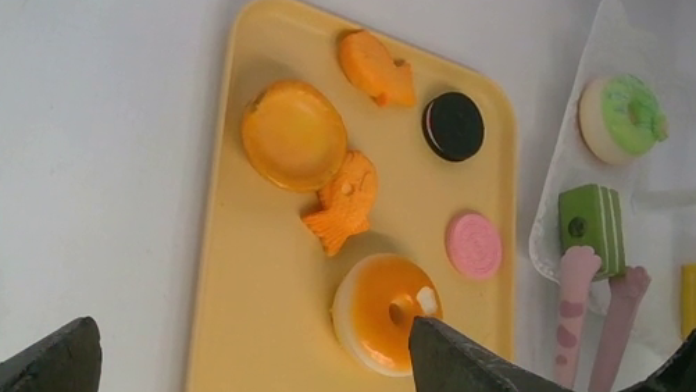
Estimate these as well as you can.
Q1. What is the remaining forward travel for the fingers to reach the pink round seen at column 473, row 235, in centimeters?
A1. 18.5 centimeters

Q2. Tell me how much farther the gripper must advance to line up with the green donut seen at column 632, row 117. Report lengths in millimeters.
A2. 280 millimeters

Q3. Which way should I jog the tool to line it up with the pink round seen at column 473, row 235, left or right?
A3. right

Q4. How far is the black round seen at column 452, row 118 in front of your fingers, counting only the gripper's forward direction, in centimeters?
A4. 24.6 centimeters

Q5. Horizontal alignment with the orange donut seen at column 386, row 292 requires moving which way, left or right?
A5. right

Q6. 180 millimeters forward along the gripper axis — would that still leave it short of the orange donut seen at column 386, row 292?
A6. no

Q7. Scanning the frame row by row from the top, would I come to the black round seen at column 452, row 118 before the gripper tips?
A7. yes

